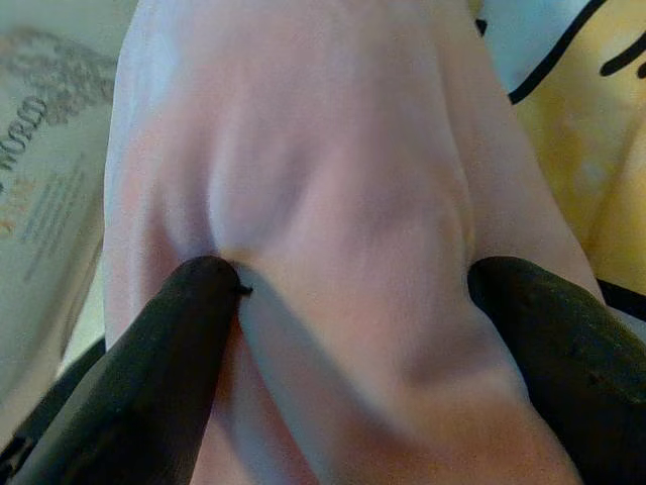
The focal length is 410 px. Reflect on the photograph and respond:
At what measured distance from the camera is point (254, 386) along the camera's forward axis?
0.285 feet

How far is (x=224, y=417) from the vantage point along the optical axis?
88 mm

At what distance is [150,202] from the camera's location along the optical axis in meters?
0.10

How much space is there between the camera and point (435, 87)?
0.301ft

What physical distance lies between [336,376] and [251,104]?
5.9 centimetres

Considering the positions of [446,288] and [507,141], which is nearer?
[446,288]

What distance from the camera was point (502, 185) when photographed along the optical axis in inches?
4.18

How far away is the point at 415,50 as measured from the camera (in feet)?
0.29

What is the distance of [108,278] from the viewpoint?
110 millimetres

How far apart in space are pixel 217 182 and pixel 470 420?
0.230ft

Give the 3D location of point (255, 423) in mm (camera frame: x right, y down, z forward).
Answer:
(-13, 38, 85)

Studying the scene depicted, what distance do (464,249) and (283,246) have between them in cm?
3.9

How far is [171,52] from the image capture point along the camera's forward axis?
0.10 metres

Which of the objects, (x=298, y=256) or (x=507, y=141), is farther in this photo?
(x=507, y=141)

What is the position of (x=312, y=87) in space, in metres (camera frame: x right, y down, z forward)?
(-0.002, -0.032, 0.085)

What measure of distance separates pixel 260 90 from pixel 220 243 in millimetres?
35

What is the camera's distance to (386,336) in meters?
0.07

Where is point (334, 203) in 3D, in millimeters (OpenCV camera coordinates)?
(3, -7, 81)

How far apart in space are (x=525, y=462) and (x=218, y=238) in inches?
2.90

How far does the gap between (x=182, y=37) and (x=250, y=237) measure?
5.4 cm
